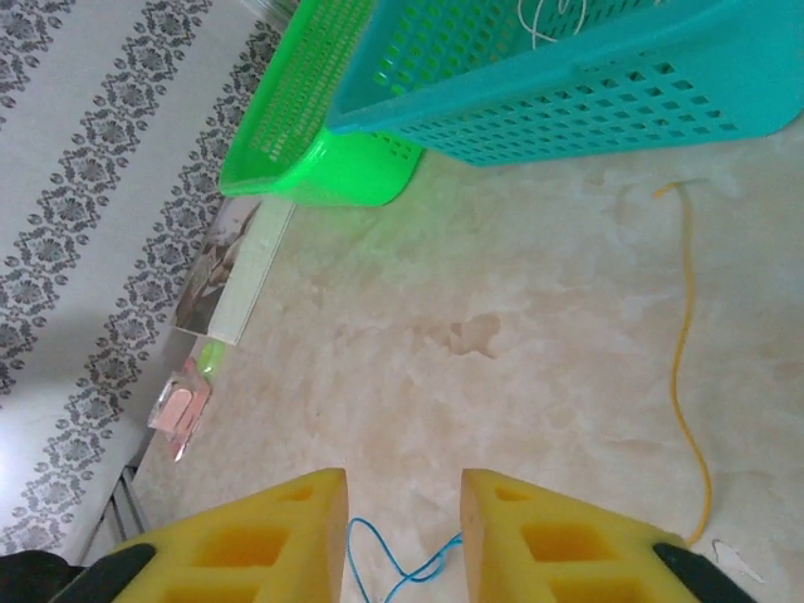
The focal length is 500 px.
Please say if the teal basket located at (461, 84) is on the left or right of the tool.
right
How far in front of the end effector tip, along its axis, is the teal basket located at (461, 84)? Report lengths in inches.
about 6.0in
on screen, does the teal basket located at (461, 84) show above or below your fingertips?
above
